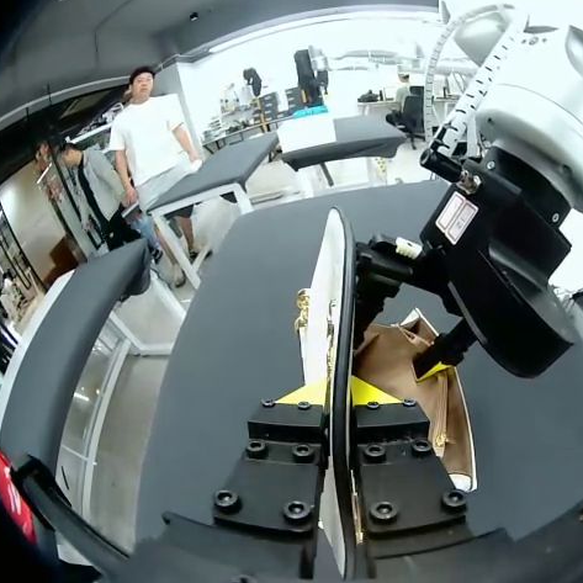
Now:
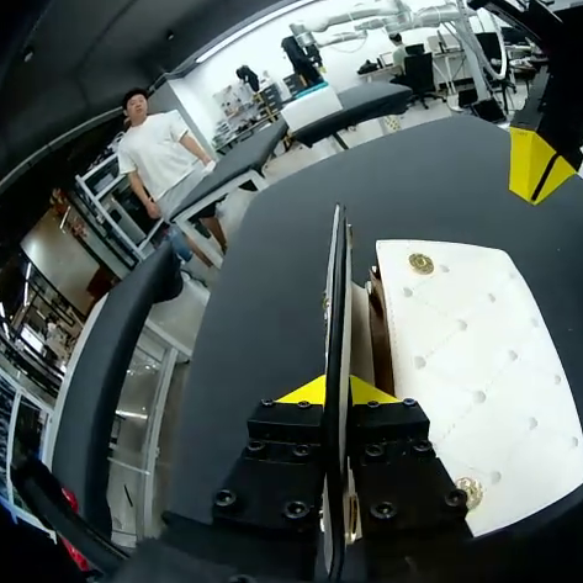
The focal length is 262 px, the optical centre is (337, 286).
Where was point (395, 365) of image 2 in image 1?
hidden
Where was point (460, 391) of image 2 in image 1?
hidden
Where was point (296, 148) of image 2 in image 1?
[279, 160]
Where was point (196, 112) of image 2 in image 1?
[194, 102]
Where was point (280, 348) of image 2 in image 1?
[254, 378]
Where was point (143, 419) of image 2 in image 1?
[85, 402]
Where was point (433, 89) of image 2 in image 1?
[425, 131]
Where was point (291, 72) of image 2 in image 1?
[295, 85]
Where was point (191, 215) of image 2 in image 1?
[168, 211]
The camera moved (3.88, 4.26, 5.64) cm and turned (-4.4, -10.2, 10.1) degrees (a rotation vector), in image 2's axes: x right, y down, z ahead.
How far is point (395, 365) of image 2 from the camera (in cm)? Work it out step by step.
Match in image 1: hidden, so can't triangulate
Depth by eye ≈ 13.7 cm
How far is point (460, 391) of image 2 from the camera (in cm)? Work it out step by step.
Match in image 1: hidden, so can't triangulate
Depth by eye ≈ 12.3 cm
